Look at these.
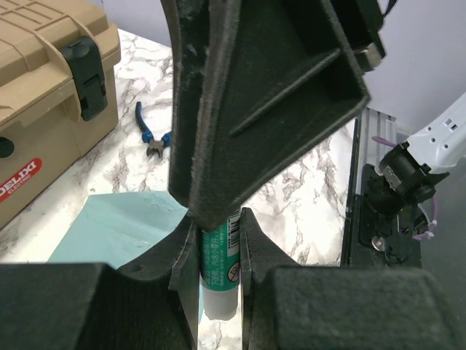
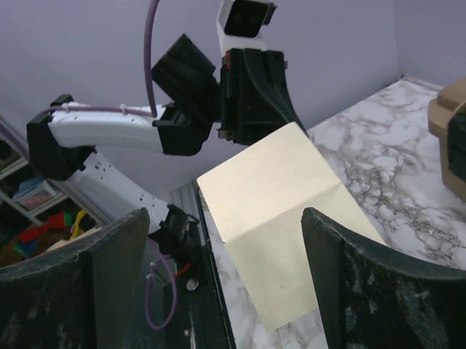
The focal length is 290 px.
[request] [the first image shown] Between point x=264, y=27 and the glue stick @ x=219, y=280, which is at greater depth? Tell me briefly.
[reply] Point x=264, y=27 is further away.
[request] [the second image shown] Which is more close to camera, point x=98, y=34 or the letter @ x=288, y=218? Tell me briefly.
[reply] That would be the letter @ x=288, y=218.
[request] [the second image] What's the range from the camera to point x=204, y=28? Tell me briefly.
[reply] Approximately 27.7 inches.
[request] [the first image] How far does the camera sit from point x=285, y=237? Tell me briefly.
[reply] Approximately 18.7 inches.
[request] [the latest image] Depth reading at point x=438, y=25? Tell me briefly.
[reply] Looks like 27.1 inches.
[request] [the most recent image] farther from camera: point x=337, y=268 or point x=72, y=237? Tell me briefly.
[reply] Farther: point x=72, y=237
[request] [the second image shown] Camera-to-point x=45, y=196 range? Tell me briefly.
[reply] Around 92.6 inches.
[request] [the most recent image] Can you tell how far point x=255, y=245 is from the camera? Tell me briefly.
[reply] 8.6 inches, roughly.
